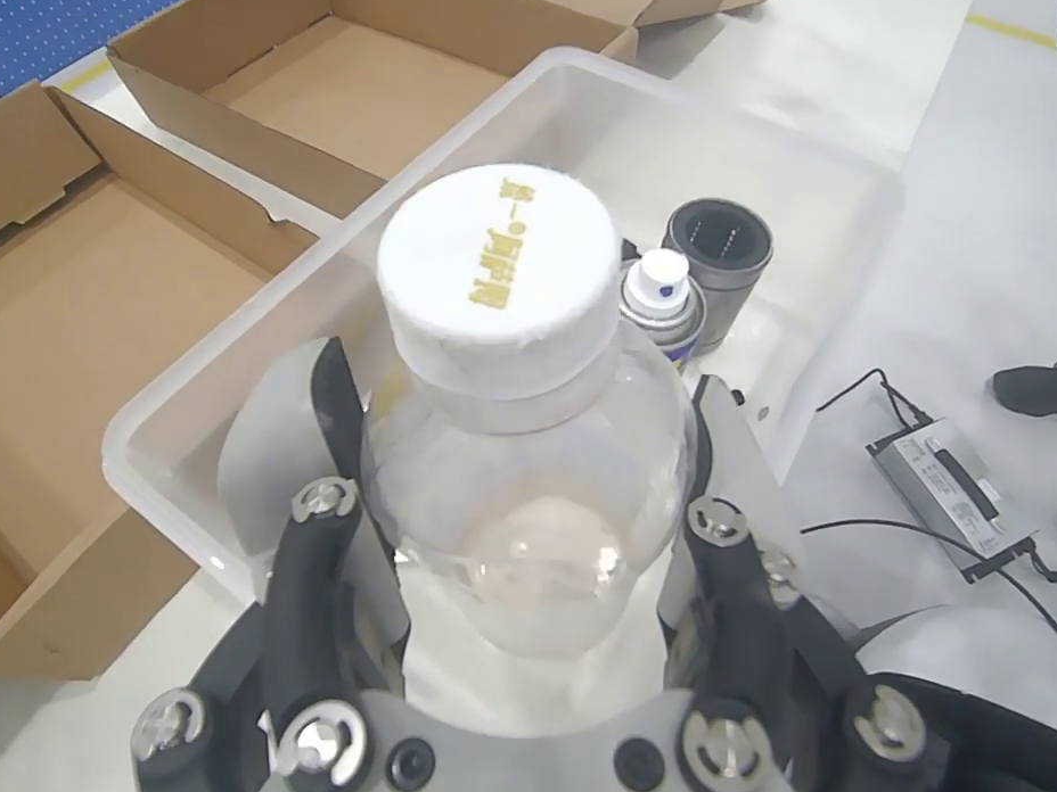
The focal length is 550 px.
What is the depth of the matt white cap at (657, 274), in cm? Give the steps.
Actual size: about 2.5 cm
Edge pixels: (657, 249), (657, 318)
Apparent size = 318 - 249 = 69 px
Distance = focal length * actual size / apparent size = 550 * 2.5 / 69 = 19.9 cm
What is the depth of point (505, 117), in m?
0.279
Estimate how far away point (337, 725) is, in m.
0.062
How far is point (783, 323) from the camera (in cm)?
32.0
